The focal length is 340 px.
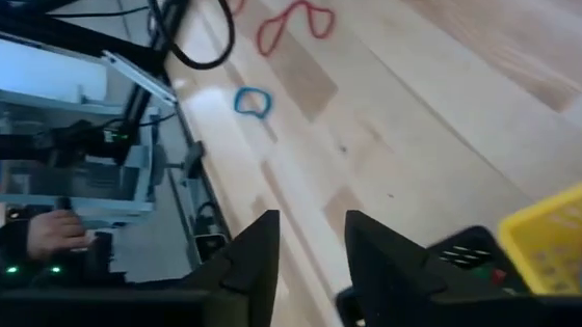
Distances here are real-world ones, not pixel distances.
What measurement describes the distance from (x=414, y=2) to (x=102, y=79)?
4.103m

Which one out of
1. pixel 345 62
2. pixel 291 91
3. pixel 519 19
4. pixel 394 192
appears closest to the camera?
pixel 519 19

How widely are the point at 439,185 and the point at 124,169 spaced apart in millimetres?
1580

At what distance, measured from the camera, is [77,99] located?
61.74 inches

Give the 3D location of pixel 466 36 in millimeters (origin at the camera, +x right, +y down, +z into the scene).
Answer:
(121, -88, 236)

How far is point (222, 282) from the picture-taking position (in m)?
0.061

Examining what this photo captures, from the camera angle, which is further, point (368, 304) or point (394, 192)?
point (394, 192)

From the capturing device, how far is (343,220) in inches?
11.75

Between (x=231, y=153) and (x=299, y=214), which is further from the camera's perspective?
(x=231, y=153)

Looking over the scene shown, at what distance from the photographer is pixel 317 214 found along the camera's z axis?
32.2 centimetres

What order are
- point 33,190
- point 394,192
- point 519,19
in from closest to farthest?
1. point 519,19
2. point 394,192
3. point 33,190

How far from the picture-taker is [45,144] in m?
0.631

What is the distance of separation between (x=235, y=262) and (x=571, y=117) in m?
0.210

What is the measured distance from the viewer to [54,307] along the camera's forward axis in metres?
0.034

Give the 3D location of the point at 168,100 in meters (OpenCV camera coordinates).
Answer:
(-0.218, -0.113, 0.596)

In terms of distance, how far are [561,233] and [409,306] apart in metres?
0.160

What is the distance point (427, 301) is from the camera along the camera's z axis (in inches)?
2.25

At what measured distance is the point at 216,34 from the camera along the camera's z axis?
1.649 ft

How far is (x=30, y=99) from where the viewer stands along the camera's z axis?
1373 mm

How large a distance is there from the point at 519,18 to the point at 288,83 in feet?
0.703

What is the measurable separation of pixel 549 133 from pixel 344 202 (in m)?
0.153

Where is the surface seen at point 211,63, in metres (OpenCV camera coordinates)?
(-0.120, -0.150, 0.505)
